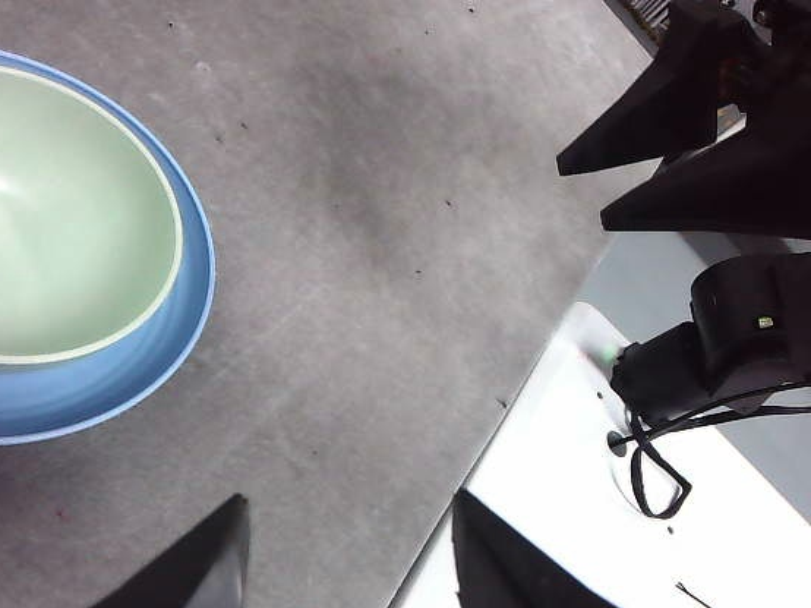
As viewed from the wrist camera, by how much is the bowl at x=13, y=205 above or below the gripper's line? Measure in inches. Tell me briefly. 1.1 inches up relative to the gripper axis.
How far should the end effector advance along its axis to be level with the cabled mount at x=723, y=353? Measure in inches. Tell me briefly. The cabled mount at x=723, y=353 is 11.2 inches ahead.
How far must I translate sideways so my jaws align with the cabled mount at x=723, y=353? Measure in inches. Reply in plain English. 9.0 inches to the right to line up with the cabled mount at x=723, y=353.
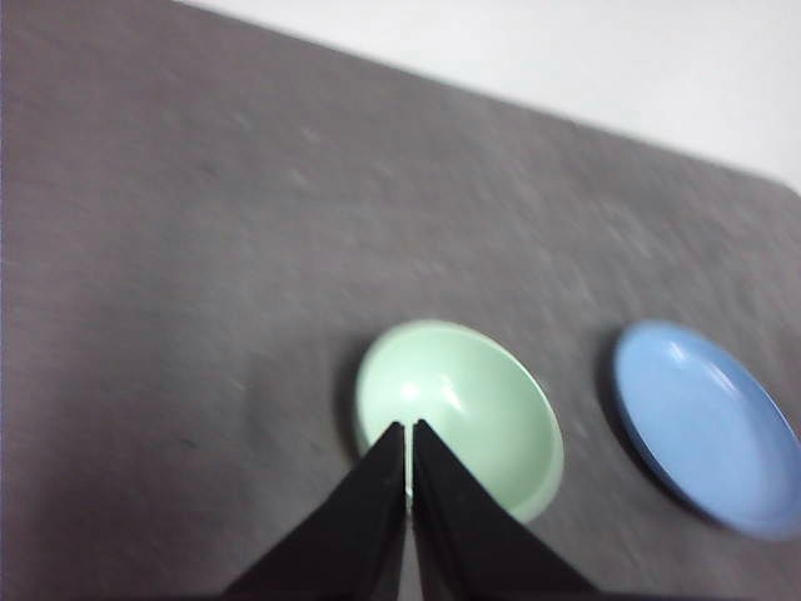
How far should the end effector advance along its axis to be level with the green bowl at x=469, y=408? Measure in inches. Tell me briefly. The green bowl at x=469, y=408 is 9.7 inches ahead.
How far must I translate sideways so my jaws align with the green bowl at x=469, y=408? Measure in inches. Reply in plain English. 1.6 inches to the right to line up with the green bowl at x=469, y=408.
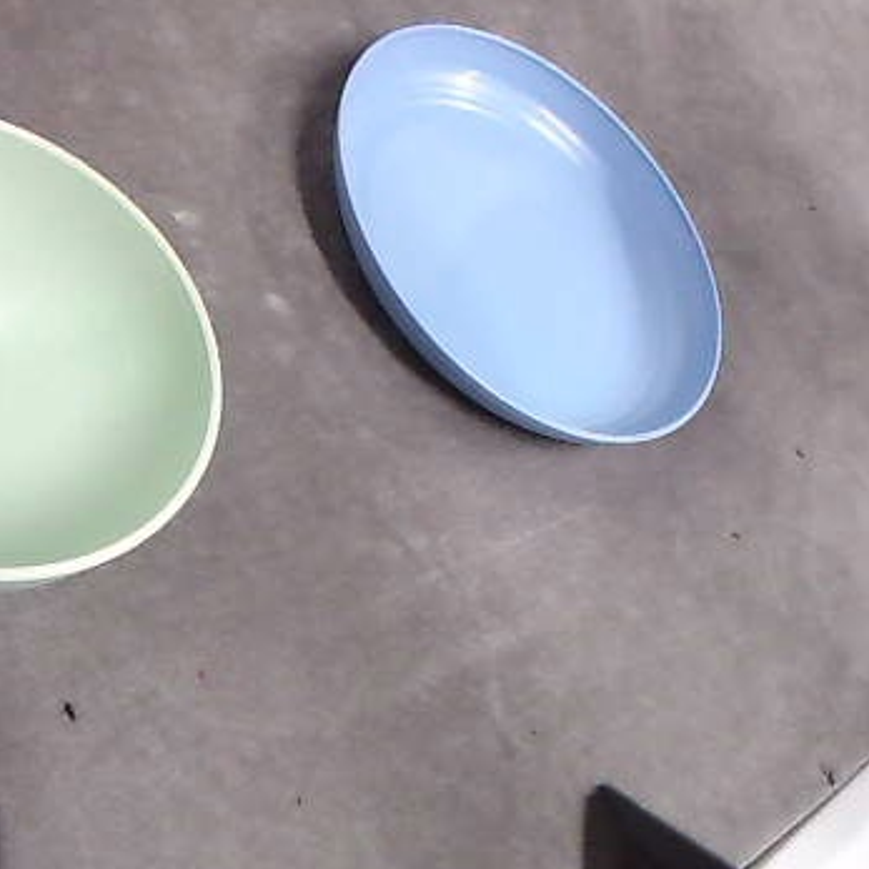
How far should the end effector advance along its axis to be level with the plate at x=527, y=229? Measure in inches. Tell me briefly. The plate is 16.3 inches ahead.
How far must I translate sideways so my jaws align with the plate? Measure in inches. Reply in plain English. 4.0 inches to the right to line up with the plate.
